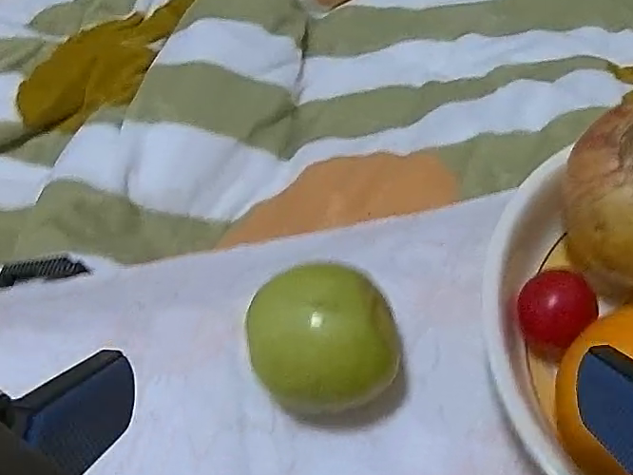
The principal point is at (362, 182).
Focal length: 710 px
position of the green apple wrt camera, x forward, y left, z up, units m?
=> (0.223, 0.011, -0.046)
